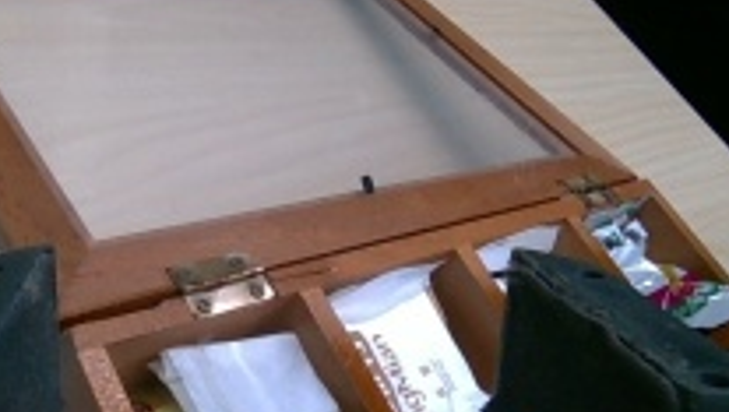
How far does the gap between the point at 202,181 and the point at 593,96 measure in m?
0.313

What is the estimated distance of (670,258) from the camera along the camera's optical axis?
326mm

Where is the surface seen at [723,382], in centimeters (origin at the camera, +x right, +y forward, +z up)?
(3.2, 7.7, -1.6)

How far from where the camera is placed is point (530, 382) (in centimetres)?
9.6

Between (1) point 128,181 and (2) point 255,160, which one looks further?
(2) point 255,160

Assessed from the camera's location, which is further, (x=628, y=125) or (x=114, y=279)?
(x=628, y=125)

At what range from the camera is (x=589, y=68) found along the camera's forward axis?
529 mm

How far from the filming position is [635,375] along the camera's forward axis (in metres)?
0.080

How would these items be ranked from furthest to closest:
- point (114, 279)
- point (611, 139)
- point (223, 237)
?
point (611, 139), point (223, 237), point (114, 279)

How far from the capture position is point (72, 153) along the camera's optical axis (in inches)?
9.41

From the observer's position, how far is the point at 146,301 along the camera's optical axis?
6.54 inches

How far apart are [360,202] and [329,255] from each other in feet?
0.101

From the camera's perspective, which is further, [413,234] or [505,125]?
[505,125]

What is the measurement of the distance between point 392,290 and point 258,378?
0.062m

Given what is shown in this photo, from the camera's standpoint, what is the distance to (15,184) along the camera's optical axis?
0.173 m

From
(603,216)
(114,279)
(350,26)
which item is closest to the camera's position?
(114,279)

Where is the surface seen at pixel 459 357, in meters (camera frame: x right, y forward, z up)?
(0.027, 0.227, -0.044)

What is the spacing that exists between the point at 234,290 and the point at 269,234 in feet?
0.085

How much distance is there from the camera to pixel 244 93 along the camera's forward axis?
305 millimetres

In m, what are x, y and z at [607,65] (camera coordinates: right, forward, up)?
(0.154, 0.546, 0.091)

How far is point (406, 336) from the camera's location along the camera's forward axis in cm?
22.3

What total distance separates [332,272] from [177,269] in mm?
43

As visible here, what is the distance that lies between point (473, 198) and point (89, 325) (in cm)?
14.8
